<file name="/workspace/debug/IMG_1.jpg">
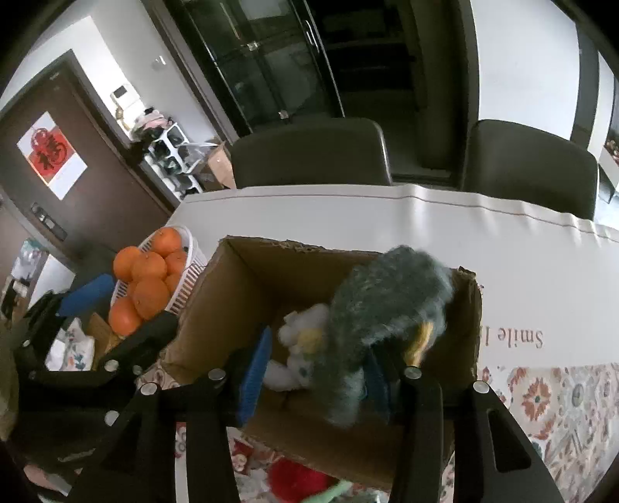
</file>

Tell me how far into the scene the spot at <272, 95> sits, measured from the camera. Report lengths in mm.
1143 millimeters
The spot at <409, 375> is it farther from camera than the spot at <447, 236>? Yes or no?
no
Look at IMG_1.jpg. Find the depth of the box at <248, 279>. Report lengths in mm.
271 millimeters
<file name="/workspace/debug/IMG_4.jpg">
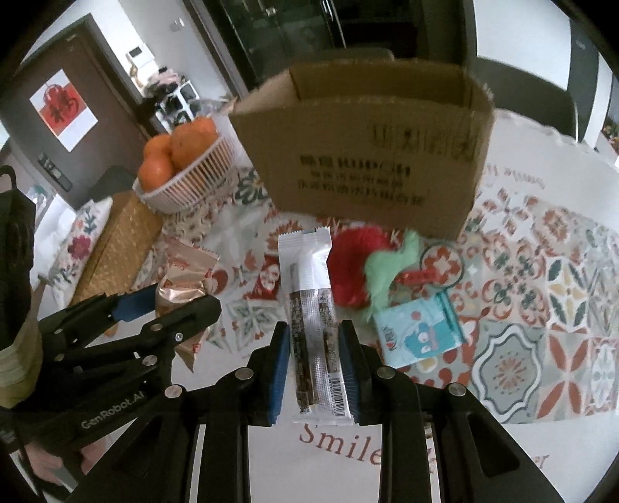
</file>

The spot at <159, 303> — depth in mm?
121 millimeters
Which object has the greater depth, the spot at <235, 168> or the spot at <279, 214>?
the spot at <235, 168>
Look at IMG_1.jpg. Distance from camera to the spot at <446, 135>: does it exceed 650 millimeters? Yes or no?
yes
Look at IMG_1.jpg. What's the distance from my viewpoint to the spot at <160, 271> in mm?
352 millimeters
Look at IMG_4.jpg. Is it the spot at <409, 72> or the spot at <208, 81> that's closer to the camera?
the spot at <409, 72>
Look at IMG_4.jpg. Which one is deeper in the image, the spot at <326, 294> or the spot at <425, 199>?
the spot at <425, 199>
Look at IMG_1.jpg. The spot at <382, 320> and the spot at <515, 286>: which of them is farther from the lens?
the spot at <515, 286>
